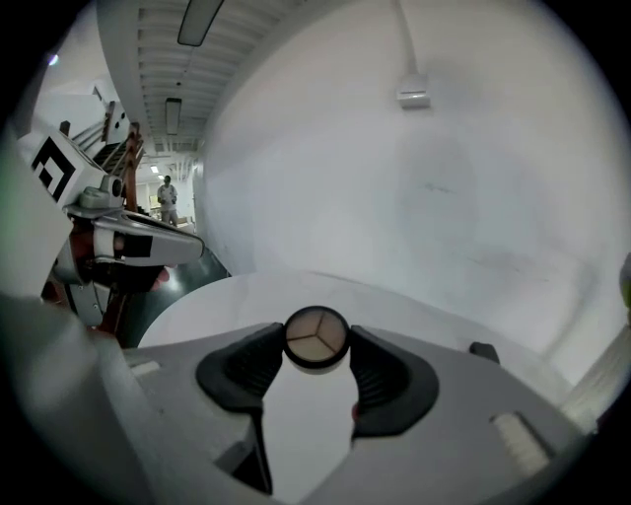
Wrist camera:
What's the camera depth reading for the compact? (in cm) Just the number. 9.7
